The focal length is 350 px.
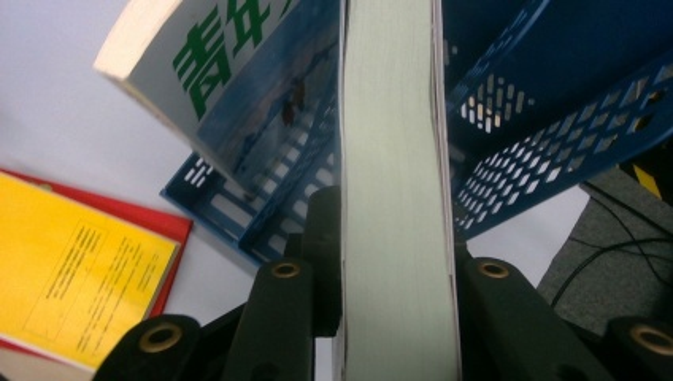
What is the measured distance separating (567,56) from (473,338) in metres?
0.260

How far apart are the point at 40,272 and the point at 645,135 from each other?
0.505 metres

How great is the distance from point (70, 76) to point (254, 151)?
27.2cm

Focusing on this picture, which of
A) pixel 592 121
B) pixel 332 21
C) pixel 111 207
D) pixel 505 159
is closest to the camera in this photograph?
pixel 592 121

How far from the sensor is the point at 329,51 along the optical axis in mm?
341

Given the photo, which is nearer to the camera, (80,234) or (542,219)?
(80,234)

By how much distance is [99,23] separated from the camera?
1.382 feet

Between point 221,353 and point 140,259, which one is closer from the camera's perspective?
point 221,353

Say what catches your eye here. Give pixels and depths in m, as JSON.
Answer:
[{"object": "rack", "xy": [542, 143], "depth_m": 0.281}, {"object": "yellow book", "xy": [70, 270], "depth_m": 0.354}]

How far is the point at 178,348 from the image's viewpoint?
0.057 meters

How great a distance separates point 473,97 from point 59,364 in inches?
20.50

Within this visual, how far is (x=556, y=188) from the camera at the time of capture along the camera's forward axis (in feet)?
0.712

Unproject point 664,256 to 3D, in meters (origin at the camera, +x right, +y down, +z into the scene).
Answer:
(1.057, 0.212, 1.106)

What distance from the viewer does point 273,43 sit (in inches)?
9.65

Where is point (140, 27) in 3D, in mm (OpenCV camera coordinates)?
(-86, -72, 150)

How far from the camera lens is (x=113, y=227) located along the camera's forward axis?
1.189 feet

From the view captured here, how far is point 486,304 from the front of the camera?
2.47 inches

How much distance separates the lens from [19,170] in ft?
1.265
